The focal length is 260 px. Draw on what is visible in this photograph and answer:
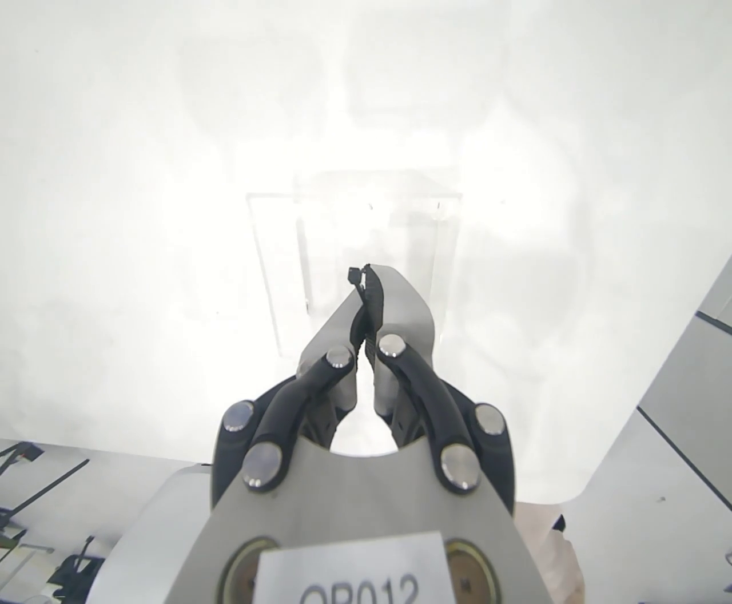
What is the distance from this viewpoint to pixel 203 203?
0.516 feet

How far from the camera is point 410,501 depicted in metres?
0.05

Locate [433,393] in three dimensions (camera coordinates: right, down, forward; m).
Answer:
(0.014, 0.031, 0.072)

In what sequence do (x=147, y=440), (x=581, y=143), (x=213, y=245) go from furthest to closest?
(x=147, y=440) → (x=213, y=245) → (x=581, y=143)

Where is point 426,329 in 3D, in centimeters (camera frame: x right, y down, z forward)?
(1.6, 1.7, 9.6)

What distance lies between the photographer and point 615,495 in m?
1.41

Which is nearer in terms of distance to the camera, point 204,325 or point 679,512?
point 204,325

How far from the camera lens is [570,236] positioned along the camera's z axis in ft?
0.46

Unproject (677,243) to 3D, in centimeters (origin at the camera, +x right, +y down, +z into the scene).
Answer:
(15.8, -2.1, 13.7)

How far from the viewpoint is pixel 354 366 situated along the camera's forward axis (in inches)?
3.28

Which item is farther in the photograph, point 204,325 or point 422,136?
point 204,325

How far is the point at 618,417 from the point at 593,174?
0.19m

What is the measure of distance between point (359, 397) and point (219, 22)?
0.25 metres

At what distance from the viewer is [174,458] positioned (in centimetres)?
30.0

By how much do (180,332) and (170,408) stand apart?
4.32 inches

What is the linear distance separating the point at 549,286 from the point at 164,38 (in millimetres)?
240

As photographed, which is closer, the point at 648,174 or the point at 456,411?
the point at 456,411

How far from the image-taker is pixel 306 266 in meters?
0.17

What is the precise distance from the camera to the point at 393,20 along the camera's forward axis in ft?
0.36

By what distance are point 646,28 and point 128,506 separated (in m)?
3.35

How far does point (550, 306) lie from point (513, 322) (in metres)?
0.02

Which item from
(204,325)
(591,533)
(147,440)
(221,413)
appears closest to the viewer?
(204,325)

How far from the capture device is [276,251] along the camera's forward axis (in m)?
0.17
